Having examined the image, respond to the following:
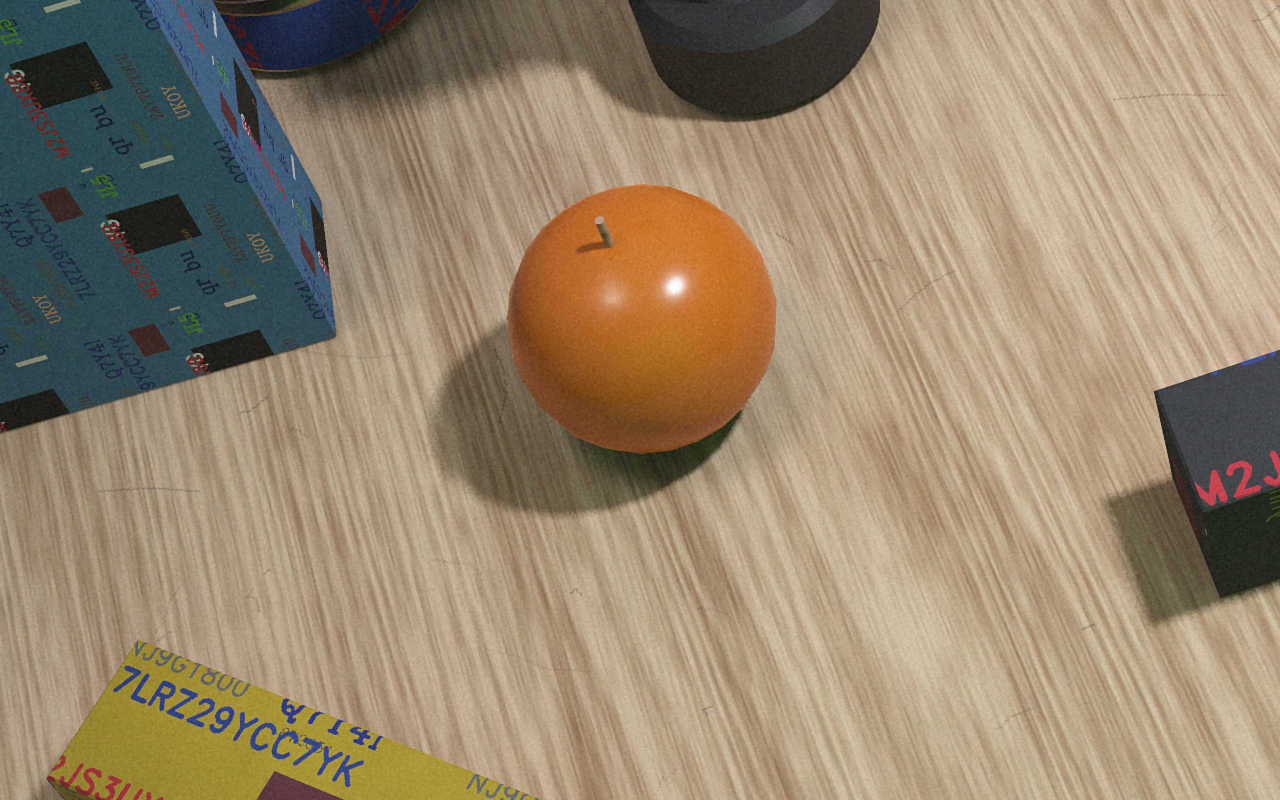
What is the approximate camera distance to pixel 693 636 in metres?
0.807

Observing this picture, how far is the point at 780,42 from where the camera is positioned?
0.875 m

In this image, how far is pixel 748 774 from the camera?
30.68 inches

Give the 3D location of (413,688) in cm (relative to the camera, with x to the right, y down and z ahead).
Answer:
(-6.0, 7.6, 82.0)

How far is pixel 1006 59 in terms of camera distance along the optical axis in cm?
89.0

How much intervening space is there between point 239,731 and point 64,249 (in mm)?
153

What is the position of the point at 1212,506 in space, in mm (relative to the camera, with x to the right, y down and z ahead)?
(136, 25, 741)

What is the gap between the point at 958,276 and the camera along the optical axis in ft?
2.791

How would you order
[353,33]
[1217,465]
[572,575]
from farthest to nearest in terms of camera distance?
1. [353,33]
2. [572,575]
3. [1217,465]

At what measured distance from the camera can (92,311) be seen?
0.870 meters

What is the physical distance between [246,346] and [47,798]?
14.4 cm

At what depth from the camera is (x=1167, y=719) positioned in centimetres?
75.8

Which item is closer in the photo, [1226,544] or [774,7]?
[1226,544]

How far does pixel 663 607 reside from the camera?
0.814 metres

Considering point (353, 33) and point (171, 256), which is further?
point (353, 33)

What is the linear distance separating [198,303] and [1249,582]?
0.302 metres

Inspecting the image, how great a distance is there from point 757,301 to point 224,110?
6.01 inches

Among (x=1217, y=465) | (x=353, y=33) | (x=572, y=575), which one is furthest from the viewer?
(x=353, y=33)

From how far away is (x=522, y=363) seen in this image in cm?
81.6

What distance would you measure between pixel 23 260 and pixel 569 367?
0.160 m

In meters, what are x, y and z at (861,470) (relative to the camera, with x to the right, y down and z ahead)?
(0.059, 0.019, 0.823)
